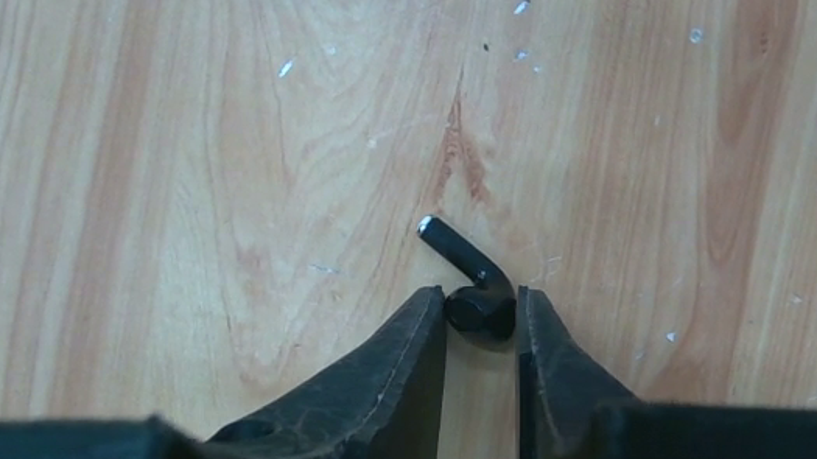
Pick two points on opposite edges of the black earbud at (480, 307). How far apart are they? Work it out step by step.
Actual span ≈ 2.8 cm
Edge pixels: (456, 232), (494, 349)
Apparent span = √((494 − 456)² + (349 − 232)²) = 123 px
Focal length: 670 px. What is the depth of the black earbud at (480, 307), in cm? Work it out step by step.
Depth = focal length × actual span / apparent span = 670 × 2.8 / 123 = 15.3 cm
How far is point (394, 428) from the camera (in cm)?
9.5
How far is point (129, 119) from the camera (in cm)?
14.9
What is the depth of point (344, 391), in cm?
8.9
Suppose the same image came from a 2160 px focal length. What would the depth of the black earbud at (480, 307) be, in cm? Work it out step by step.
Depth = focal length × actual span / apparent span = 2160 × 2.8 / 123 = 49.2 cm
